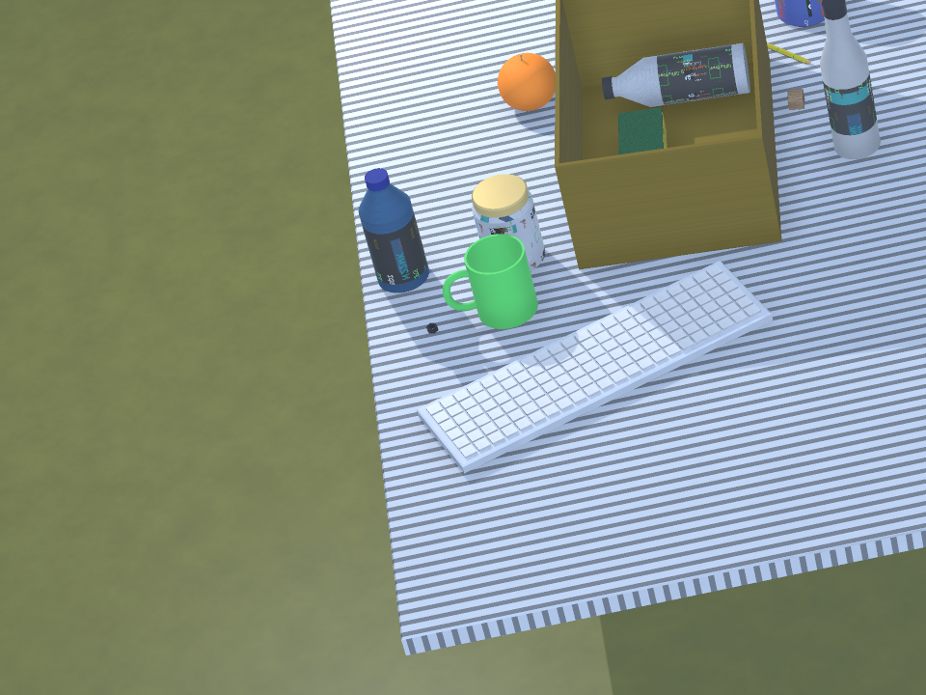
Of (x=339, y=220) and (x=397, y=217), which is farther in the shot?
(x=339, y=220)

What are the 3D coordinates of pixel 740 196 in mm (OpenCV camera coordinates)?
(346, -189, 4671)

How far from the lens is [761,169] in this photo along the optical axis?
464.2 cm

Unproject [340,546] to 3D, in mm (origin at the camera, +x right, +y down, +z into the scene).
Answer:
(-181, 293, 5498)

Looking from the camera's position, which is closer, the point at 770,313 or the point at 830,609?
the point at 770,313

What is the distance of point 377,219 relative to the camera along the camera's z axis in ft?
15.476

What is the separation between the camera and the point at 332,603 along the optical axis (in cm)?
541.1

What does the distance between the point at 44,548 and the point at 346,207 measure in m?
0.835

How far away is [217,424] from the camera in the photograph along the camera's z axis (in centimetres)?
575.7

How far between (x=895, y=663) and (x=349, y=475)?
3.097 feet

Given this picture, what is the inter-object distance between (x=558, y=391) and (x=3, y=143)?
209.9cm

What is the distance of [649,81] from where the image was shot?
193.91 inches

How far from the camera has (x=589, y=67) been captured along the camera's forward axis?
5.010 meters

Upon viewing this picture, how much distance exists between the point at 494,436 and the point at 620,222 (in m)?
0.356

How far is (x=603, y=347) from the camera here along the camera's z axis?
4.611 meters

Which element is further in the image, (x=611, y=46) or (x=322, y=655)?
(x=322, y=655)

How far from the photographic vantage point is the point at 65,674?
5.413m
